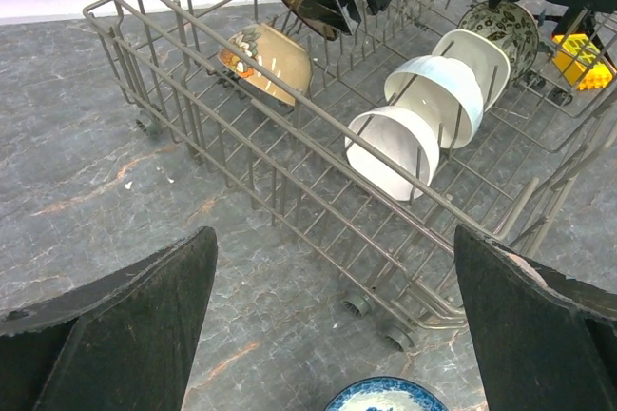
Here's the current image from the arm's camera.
The off-center distance of the tan bowl near (258, 40) from the gripper centerline is 8.4 centimetres left.
The axial distance from the jaws to the tan bowl near (258, 40) is 32.5 centimetres.
